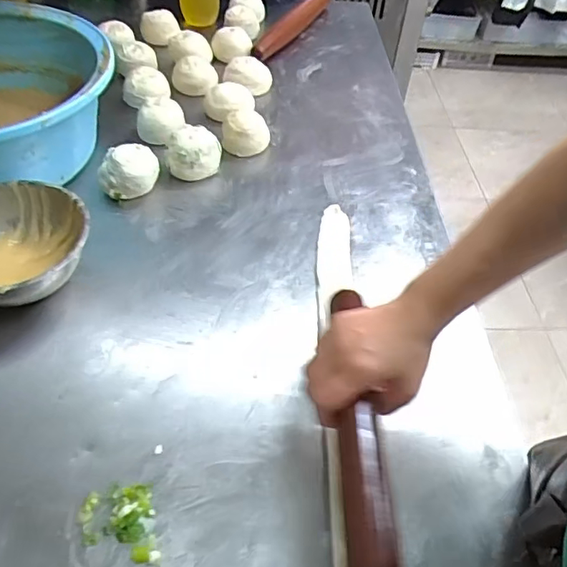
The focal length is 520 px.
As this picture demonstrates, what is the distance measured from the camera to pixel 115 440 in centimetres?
48.2

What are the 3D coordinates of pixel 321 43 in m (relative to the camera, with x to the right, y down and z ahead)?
(0.080, -0.502, 1.089)

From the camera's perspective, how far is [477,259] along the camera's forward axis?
16.59 inches

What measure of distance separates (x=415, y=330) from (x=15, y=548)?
0.367 m

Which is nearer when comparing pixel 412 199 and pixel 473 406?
pixel 412 199

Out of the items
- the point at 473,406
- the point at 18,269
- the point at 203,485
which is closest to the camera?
the point at 203,485

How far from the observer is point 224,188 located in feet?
2.462

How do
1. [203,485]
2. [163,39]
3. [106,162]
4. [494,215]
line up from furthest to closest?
[163,39]
[106,162]
[203,485]
[494,215]

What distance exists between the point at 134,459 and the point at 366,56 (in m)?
0.917

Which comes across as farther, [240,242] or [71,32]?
[71,32]

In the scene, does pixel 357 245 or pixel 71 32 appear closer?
pixel 357 245

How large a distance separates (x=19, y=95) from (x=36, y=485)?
0.664 meters

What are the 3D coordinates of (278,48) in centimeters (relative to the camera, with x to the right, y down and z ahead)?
(-1.1, -47.9, 106.2)

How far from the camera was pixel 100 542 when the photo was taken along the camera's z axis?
42.2 centimetres

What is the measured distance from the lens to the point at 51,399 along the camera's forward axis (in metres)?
0.510

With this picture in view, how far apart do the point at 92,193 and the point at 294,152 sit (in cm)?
30.5

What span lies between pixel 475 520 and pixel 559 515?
104mm

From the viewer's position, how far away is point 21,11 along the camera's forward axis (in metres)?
0.827

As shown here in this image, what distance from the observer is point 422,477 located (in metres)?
0.470

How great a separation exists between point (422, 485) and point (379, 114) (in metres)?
0.647

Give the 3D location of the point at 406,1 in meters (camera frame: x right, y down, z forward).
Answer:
(0.328, -0.749, 1.383)

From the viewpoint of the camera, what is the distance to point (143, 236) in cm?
67.2

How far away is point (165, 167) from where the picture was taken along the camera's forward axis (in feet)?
2.473
